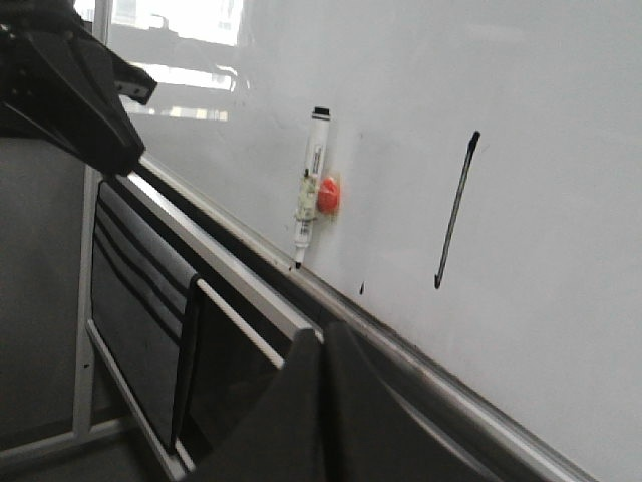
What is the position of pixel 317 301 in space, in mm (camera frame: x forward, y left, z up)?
(423, 6, -61)

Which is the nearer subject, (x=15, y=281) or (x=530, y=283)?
(x=530, y=283)

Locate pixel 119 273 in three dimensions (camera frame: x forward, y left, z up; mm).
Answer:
(815, 338, -71)

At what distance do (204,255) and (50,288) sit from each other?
0.565 metres

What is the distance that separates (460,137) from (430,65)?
0.053 m

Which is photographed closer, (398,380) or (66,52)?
(66,52)

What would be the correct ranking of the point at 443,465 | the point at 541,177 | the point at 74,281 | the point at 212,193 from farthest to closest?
the point at 74,281, the point at 212,193, the point at 541,177, the point at 443,465

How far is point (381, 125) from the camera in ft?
1.167

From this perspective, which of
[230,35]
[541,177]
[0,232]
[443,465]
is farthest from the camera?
[0,232]

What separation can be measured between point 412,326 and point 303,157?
176mm

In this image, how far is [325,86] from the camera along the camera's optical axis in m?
0.401

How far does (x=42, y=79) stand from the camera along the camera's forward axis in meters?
0.238

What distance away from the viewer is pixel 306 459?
6.4 cm

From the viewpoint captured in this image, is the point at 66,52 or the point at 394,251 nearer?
the point at 66,52

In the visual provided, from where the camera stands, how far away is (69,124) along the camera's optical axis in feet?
0.804

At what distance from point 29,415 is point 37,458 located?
11.7 cm

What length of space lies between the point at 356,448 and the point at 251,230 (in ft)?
1.470

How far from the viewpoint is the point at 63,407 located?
3.596ft

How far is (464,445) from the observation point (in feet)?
1.065

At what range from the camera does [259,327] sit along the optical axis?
51.4 centimetres

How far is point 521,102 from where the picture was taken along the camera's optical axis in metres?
0.275

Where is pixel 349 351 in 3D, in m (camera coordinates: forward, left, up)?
(0.097, -0.005, -0.024)

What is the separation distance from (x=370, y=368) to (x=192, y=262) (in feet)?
1.875
